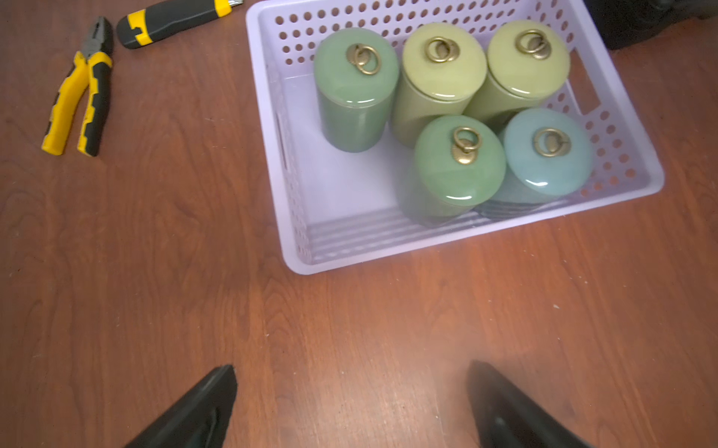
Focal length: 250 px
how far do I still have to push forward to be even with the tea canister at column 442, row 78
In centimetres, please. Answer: 19.8 centimetres.
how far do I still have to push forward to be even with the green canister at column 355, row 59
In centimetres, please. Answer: 19.7 centimetres.
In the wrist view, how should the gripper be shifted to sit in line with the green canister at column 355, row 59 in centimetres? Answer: Right 0.2 centimetres; up 11.3 centimetres.
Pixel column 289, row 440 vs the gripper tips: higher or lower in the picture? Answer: Lower.
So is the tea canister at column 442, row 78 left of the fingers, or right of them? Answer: Right.
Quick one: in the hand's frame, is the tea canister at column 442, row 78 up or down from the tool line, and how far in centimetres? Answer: Up 10.0 centimetres.
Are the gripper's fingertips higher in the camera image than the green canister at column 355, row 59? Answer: No.
